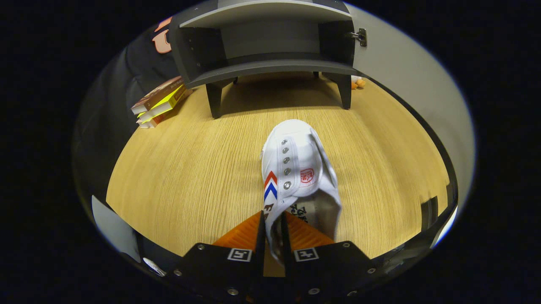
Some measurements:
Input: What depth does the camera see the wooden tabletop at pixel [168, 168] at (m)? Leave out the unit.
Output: 0.223
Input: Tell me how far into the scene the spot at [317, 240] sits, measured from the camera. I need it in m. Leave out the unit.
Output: 0.084
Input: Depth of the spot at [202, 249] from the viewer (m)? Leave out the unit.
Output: 0.062
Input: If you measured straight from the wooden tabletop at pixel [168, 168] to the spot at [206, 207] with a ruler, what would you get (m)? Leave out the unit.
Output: 0.140
